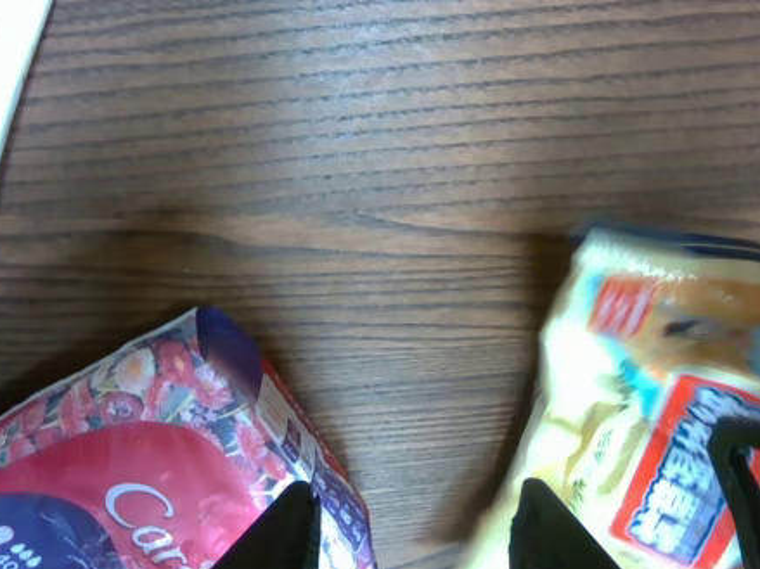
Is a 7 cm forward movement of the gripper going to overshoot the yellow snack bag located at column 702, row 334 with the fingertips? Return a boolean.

False

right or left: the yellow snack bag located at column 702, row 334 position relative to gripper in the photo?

right

